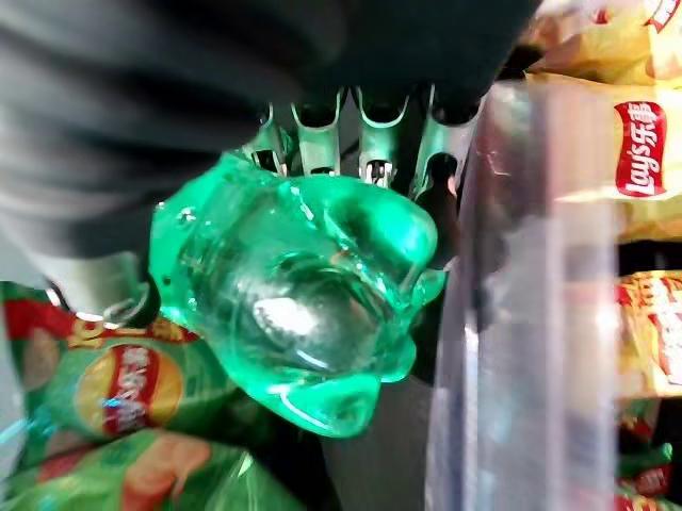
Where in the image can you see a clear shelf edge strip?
(532, 298)

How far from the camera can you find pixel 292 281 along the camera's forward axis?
0.086 meters

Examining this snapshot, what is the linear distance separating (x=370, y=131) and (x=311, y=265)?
0.174 ft

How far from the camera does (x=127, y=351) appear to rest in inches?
9.66

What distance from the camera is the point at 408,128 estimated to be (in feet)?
0.353

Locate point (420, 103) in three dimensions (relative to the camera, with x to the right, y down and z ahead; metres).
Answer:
(0.027, -0.048, 0.097)

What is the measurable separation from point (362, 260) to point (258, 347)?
3.6 cm

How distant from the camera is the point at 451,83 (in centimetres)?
8.0

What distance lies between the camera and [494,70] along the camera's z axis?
0.252 feet

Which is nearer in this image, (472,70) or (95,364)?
(472,70)

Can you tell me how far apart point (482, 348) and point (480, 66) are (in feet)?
0.440

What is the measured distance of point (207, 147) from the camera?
61 mm

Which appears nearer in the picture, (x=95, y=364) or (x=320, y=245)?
(x=320, y=245)

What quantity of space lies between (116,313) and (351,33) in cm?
8.0

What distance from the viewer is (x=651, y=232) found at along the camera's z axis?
0.315 m

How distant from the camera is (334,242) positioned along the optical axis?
0.299 feet

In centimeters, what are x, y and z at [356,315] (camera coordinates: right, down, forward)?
(0.8, 1.1, 8.5)

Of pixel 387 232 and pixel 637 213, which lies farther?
pixel 637 213
